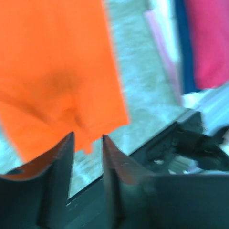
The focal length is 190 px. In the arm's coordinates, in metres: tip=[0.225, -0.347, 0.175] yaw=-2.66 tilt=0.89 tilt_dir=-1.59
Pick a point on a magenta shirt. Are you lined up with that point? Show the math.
Magenta shirt: pixel (220, 43)
Spot straight below the gripper: (38, 115)
Gap right in the picture ≈ 0.270 m
Gap up in the picture ≈ 0.119 m
Picture right, in the arm's axes = (cos(yaw), sin(yaw)) = (cos(-2.66), sin(-2.66)) = (-0.886, -0.463)
Picture up, in the arm's axes = (-sin(yaw), cos(yaw)) = (0.463, -0.886)
Move = gap right * picture right + gap up * picture up = 0.270 * (-0.886, -0.463) + 0.119 * (0.463, -0.886) = (-0.184, -0.230) m
Target = tip + move = (0.225, -0.347) + (-0.184, -0.230) = (0.041, -0.577) m
Length of the move = sqrt((-0.184)^2 + (-0.230)^2) = 0.295 m
Lined up (within 0.02 m)? 0.295 >= 0.02, so no
